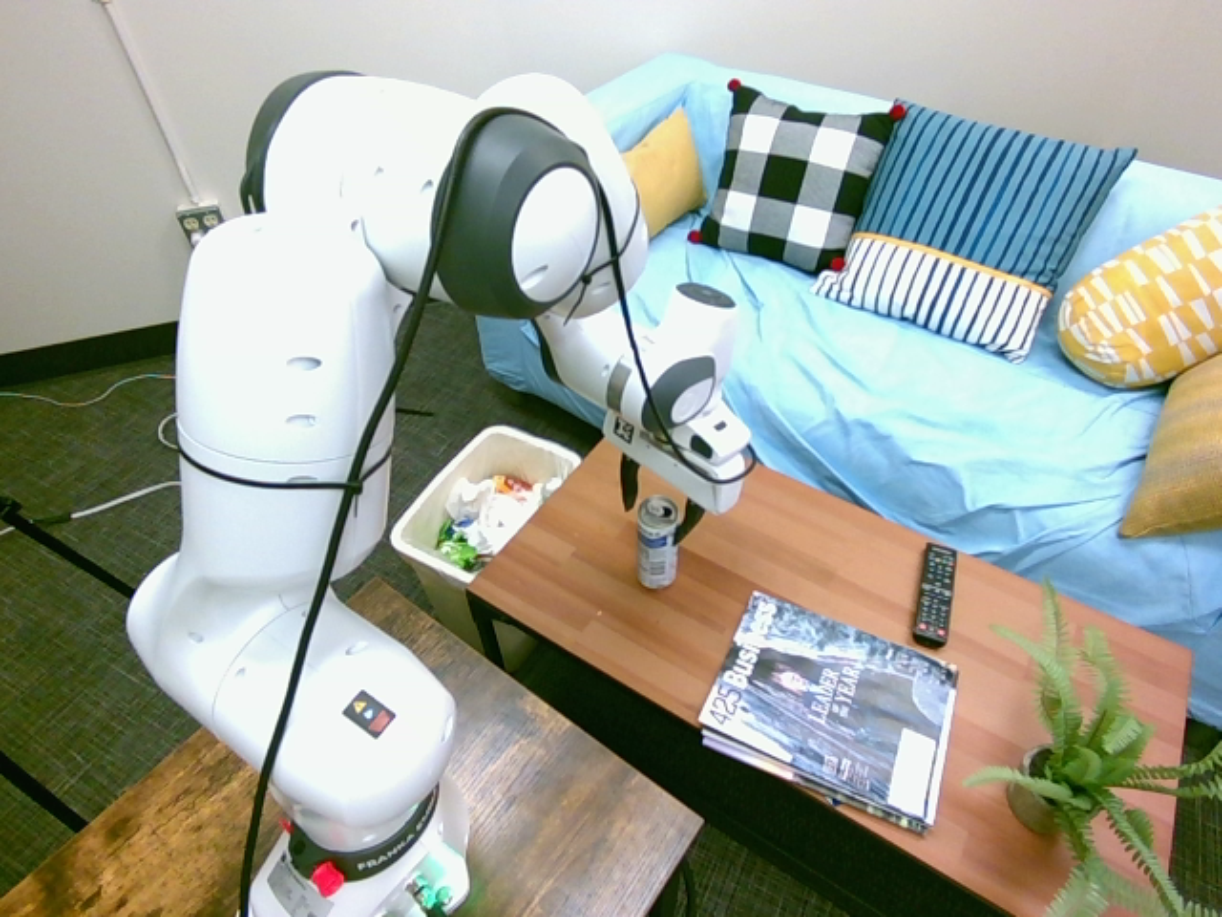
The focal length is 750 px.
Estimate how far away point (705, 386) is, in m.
0.784
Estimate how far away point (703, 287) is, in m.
0.813
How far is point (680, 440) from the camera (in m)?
0.871
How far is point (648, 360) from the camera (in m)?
0.751
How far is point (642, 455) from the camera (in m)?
0.958
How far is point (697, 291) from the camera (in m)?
0.794
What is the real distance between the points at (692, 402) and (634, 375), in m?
0.071
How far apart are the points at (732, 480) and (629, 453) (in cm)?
16.3
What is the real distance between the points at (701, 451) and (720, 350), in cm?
12.0
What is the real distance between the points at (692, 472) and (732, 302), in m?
0.214
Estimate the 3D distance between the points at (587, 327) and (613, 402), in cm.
8.3
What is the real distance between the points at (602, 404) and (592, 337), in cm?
7.1
